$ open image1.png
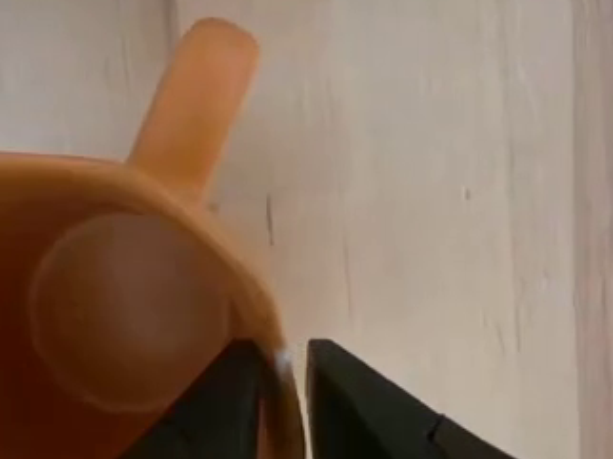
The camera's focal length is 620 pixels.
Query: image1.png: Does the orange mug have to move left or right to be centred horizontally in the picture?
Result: right
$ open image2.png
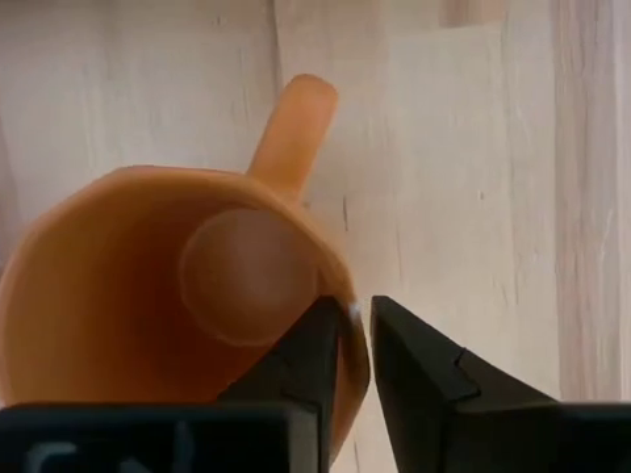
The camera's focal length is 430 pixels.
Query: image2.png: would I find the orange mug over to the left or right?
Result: left
